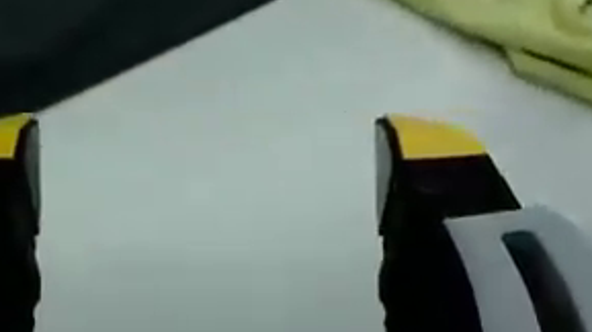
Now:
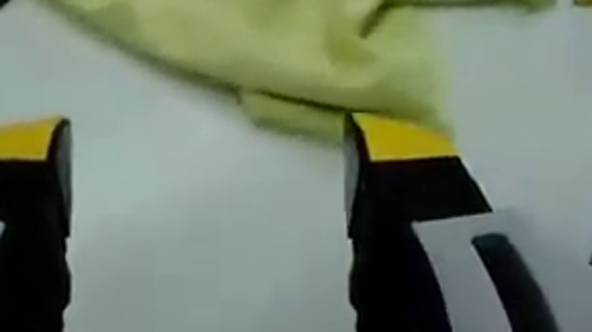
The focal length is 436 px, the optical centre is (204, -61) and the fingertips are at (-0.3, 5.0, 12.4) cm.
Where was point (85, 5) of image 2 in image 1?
out of view
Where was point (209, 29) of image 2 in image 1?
[483, 8]
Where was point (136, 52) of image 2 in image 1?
[435, 22]
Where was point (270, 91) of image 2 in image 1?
[529, 57]
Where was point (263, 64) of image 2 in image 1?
[522, 39]
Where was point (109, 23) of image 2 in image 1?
out of view
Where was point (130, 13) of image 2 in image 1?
out of view
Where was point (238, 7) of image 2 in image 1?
out of view
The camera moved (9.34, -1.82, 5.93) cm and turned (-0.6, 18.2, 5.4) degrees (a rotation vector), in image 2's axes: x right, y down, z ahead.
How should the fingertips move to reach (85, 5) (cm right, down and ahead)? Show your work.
Same point in image 1: out of view, so can't triangulate
Estimated depth ≈ 21.5 cm
Right of the camera ≈ -6.1 cm
Down from the camera ≈ 3.4 cm
Offset = (right, down, depth) - fingertips = (-6.1, 3.4, 21.5) - (-0.3, 5.0, 12.4) = (-5.8, -1.6, 9.1) cm
Would the fingertips close on that exact spot? no
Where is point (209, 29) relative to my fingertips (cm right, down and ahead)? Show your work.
Same point in image 1: (483, 8)
Lens distortion: too large to triangulate
Estimated depth ≈ 21.1 cm
Right of the camera ≈ 0.3 cm
Down from the camera ≈ 4.5 cm
Offset = (right, down, depth) - fingertips = (0.3, 4.5, 21.1) - (-0.3, 5.0, 12.4) = (0.6, -0.5, 8.7) cm
Would the fingertips close on that exact spot? no
